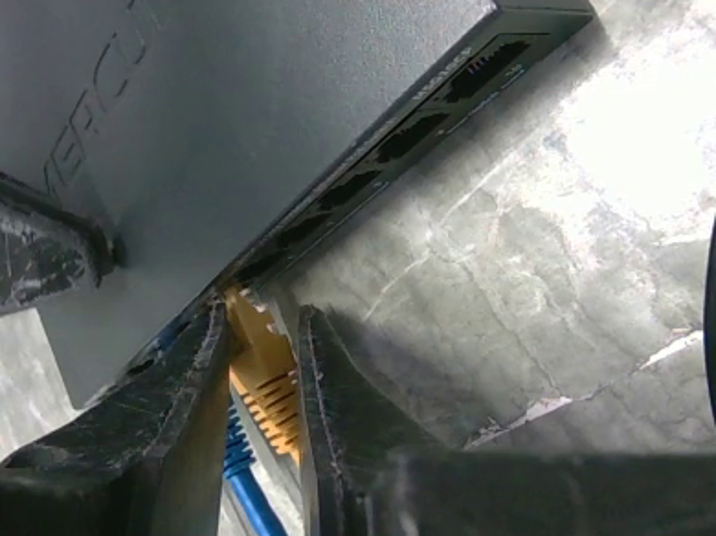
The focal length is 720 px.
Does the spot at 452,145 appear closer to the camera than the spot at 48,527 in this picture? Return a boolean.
false
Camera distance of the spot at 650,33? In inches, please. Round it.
4
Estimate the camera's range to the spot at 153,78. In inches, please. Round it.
5
